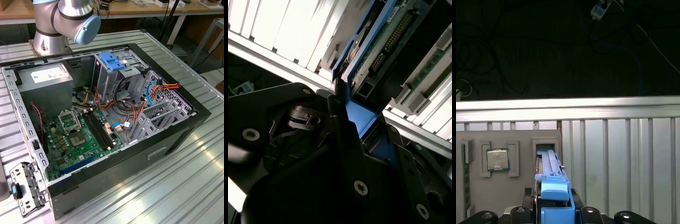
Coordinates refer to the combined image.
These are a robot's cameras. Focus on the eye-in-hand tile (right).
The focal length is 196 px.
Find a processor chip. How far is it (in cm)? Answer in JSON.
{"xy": [498, 160], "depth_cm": 31.8}
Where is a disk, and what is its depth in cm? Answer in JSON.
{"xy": [551, 191], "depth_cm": 13.1}
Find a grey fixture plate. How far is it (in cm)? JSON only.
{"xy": [524, 142], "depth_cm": 32.9}
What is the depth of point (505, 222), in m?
0.103
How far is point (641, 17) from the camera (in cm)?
116.5
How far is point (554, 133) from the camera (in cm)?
33.1
